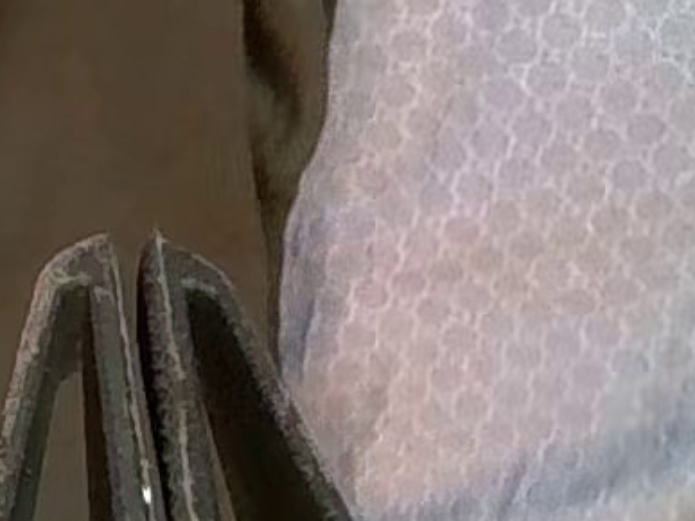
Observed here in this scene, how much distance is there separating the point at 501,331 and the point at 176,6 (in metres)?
0.095

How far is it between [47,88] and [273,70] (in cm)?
4.8

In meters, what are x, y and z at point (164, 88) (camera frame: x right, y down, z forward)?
(-0.038, -0.036, 0.241)

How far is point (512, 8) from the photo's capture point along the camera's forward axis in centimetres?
24.2

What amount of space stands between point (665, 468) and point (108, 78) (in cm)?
14.0

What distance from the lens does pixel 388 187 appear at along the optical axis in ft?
0.829

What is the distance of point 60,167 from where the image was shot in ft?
0.815

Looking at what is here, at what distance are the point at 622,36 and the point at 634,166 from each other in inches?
0.98

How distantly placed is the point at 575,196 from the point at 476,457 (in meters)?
0.061

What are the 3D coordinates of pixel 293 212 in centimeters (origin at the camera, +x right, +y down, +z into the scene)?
(-1.3, -1.0, 25.7)

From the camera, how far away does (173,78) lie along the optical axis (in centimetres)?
24.0

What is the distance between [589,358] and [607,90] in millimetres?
54

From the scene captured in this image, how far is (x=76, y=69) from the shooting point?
0.241 metres

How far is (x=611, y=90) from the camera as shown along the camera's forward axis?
24.4 cm

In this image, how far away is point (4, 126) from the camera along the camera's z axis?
9.68 inches

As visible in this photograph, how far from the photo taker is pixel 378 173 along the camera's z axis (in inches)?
9.94

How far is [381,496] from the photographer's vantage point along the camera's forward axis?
273 mm

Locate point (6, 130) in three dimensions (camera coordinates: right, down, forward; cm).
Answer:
(-7.4, -2.9, 24.6)
